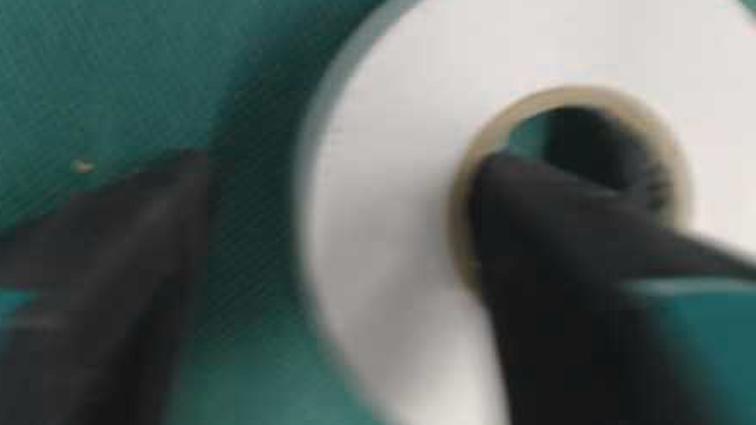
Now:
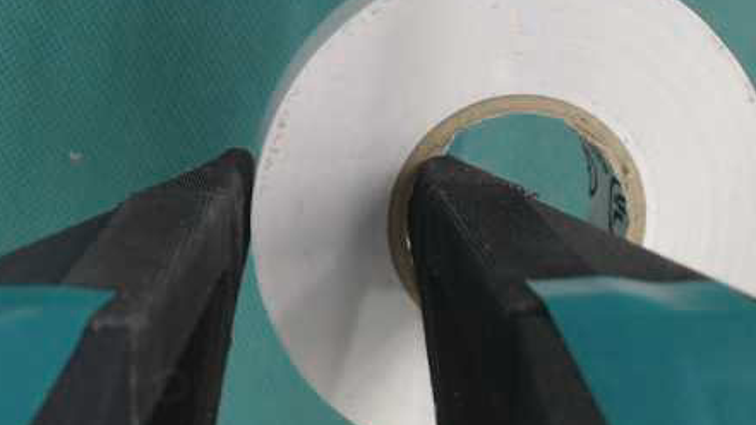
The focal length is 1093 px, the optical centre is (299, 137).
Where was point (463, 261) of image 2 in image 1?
on the gripper
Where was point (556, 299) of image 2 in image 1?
on the gripper
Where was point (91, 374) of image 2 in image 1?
on the gripper
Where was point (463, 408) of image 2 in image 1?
on the gripper
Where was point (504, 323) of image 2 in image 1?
on the gripper
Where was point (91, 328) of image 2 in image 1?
on the gripper
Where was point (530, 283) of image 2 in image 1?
on the gripper
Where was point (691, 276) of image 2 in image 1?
on the gripper
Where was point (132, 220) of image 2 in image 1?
on the gripper
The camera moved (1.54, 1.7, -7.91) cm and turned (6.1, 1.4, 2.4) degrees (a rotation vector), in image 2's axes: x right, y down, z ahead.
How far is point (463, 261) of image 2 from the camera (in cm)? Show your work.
Same point in image 1: it moves with the camera, so can't triangulate
Estimated depth: about 11.6 cm
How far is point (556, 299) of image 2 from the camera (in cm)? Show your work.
Same point in image 1: it moves with the camera, so can't triangulate
Estimated depth: about 8.9 cm
